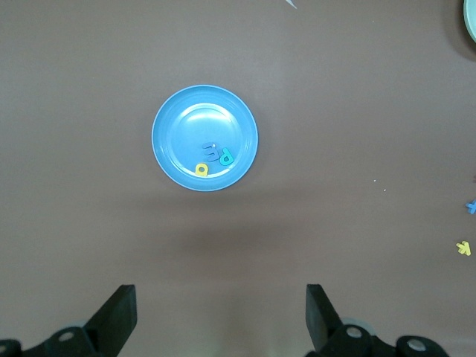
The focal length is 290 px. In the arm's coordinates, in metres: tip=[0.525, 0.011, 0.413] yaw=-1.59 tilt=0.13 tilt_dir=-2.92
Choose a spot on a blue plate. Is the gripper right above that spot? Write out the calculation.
Blue plate: at (204, 128)
Where the gripper would land: (228, 169)
Offset right in the image ≈ -0.046 m
Offset up in the image ≈ 0.080 m
Image right, in the arm's axes = (cos(yaw), sin(yaw)) = (cos(-1.59), sin(-1.59)) = (-0.019, -1.000)
Image up, in the arm's axes = (-sin(yaw), cos(yaw)) = (1.000, -0.019)
Move = offset right × image right + offset up × image up = -0.046 × (-0.019, -1.000) + 0.080 × (1.000, -0.019) = (0.081, 0.044) m
New position = tip + move = (0.525, 0.011) + (0.081, 0.044) = (0.606, 0.055) m
Length of the move = √(0.081² + 0.044²) = 0.092 m
Lined up (within 0.02 m)? 0.092 ≥ 0.02, so no
